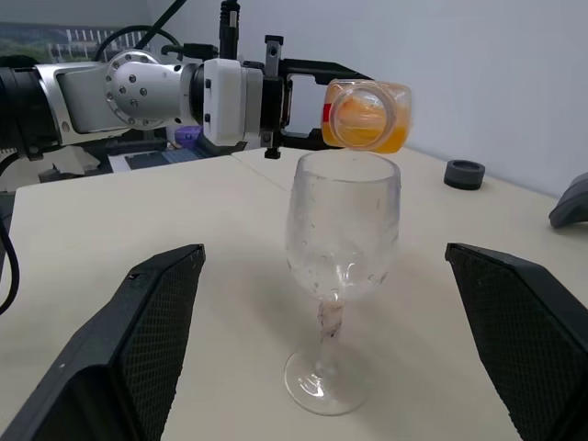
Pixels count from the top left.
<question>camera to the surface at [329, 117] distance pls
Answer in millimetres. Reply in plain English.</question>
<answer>226 millimeters from the camera.</answer>
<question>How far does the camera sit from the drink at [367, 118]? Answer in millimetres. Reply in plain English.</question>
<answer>The depth is 219 millimeters.</answer>
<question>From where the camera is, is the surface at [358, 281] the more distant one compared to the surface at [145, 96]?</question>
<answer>No</answer>
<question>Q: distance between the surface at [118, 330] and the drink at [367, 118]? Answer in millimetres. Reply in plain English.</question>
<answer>About 193 millimeters.</answer>
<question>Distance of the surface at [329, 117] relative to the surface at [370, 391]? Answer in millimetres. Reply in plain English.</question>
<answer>About 199 millimeters, straight-line.</answer>
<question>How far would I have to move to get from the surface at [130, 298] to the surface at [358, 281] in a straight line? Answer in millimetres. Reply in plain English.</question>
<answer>Around 154 millimeters, point to point.</answer>
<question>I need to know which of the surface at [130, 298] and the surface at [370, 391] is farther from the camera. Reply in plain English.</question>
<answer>The surface at [370, 391] is further away.</answer>
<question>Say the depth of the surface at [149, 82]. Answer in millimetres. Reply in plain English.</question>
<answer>That's 271 millimeters.</answer>
